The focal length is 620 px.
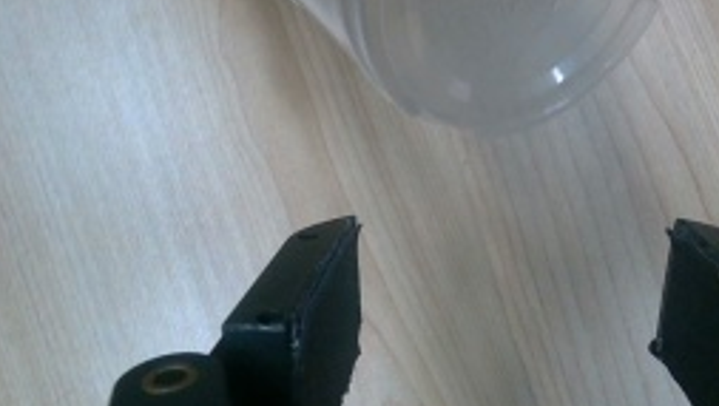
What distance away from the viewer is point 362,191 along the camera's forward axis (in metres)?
0.210

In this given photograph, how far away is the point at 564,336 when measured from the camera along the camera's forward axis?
0.657ft

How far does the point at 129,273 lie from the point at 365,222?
0.077 metres

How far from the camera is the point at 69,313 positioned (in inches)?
8.25

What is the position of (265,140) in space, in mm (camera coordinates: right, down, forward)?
(-30, -21, 214)

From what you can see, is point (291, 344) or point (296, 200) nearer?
point (291, 344)

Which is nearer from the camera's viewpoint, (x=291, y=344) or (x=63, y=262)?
(x=291, y=344)

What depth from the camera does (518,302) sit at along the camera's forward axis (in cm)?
20.2

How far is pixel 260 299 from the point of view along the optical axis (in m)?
0.078

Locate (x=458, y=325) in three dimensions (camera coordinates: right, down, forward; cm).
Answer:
(3.3, 4.1, 20.2)

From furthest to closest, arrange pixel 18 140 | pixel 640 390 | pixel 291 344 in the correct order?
pixel 18 140 > pixel 640 390 > pixel 291 344

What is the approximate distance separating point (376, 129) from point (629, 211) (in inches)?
3.63

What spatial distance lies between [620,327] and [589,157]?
6.0 cm

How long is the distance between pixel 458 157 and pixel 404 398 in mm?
83

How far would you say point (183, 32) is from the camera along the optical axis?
220 millimetres

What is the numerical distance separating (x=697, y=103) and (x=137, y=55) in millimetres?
194

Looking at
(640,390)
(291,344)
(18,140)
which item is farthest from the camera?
(18,140)

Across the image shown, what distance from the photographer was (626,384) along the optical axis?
0.646 feet

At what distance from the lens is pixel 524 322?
201mm

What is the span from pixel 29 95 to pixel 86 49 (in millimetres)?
23

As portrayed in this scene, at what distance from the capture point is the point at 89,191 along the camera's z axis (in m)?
0.215

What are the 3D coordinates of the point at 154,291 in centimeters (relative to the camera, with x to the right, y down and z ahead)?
(-6.5, 2.9, 20.9)
